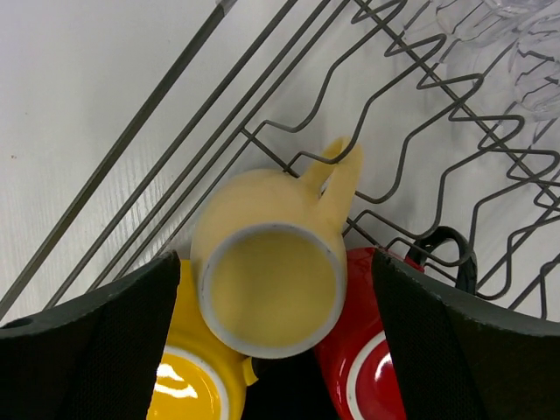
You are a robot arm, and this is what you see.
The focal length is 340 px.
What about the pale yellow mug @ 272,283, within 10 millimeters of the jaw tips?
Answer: no
